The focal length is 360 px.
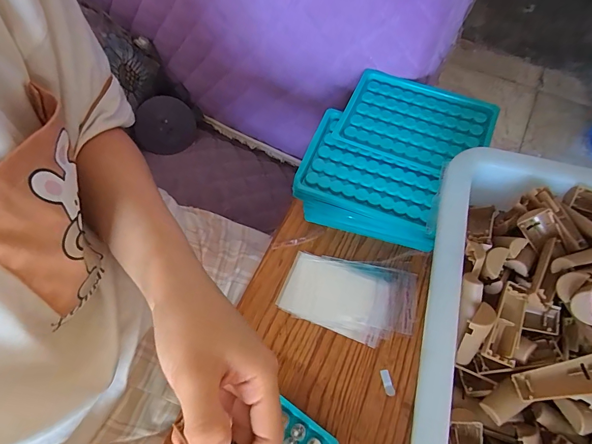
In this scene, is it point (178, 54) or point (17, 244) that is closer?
point (17, 244)

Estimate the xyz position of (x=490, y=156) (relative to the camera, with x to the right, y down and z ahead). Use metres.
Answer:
(0.142, -0.048, 0.264)

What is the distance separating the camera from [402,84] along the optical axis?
0.352 m

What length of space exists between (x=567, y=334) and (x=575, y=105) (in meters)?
1.104

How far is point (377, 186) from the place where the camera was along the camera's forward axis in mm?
315

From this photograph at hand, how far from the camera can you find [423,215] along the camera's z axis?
30.2 cm

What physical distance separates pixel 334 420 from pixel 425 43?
341mm

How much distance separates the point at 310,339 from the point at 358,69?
0.879ft

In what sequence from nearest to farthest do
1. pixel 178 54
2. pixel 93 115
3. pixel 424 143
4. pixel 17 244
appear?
pixel 17 244 → pixel 93 115 → pixel 424 143 → pixel 178 54

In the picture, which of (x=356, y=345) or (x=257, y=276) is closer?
(x=356, y=345)

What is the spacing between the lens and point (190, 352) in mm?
187

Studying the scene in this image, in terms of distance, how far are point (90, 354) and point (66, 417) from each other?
0.140 feet

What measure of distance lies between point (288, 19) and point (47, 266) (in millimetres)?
309

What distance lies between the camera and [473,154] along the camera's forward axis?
10.50 inches

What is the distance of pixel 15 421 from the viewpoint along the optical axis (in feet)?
0.675

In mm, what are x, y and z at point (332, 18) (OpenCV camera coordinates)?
(34, -191, 341)

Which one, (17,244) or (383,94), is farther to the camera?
(383,94)

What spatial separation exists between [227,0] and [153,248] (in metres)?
0.297

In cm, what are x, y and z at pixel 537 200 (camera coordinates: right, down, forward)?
(16.7, -1.5, 25.1)

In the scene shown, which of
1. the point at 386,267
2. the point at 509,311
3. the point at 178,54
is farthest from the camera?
the point at 178,54

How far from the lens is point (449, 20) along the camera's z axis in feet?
1.045

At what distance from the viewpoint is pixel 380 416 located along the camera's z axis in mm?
306

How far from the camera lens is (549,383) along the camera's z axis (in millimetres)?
214
